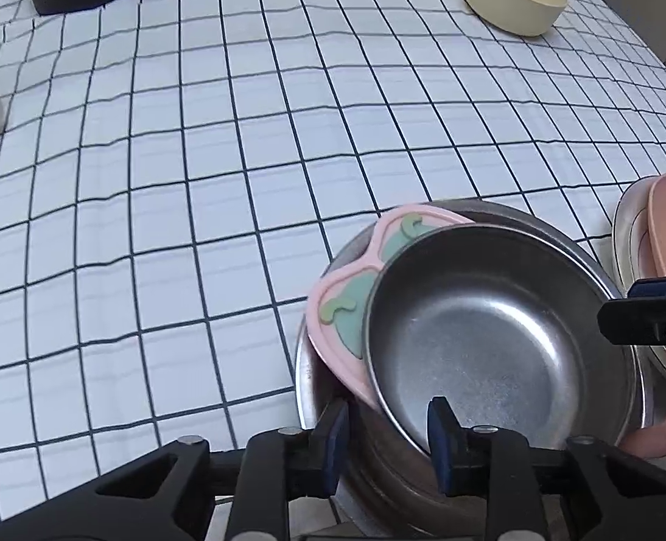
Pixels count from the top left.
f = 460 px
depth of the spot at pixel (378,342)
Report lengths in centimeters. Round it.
It's about 17 cm away.
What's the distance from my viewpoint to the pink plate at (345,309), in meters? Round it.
Looks like 0.18 m.
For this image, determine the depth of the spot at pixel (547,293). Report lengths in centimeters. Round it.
Depth: 20 cm.
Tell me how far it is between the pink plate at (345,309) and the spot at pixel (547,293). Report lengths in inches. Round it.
I'd say 4 in.
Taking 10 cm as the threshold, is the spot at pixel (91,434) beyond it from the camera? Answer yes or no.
Yes
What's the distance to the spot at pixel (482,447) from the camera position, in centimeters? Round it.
The depth is 10 cm.
